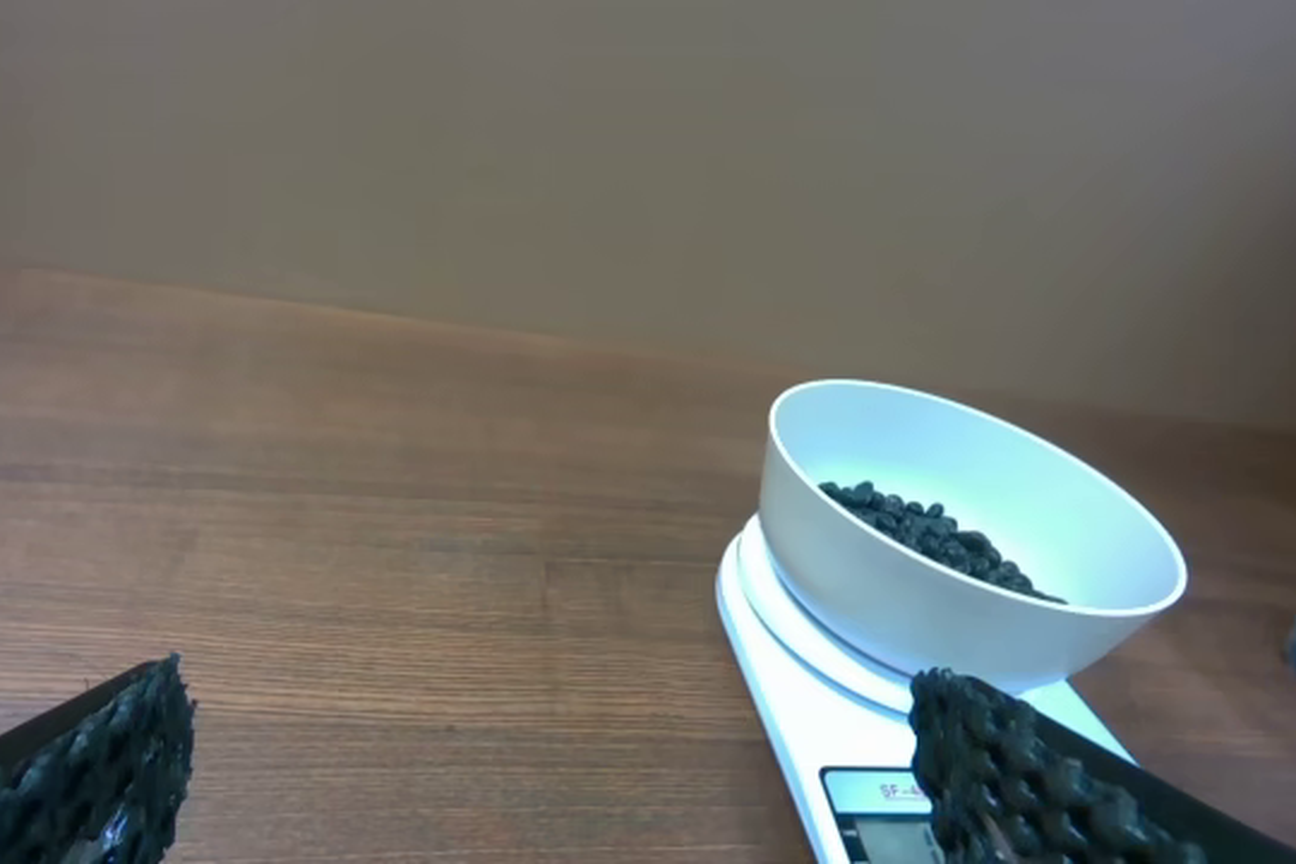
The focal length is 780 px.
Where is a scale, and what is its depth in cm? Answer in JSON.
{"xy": [834, 697], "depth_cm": 30.7}
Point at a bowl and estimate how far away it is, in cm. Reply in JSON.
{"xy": [860, 430], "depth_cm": 39.8}
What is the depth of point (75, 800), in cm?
7.5
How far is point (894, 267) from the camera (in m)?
0.630
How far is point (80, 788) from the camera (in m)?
0.075
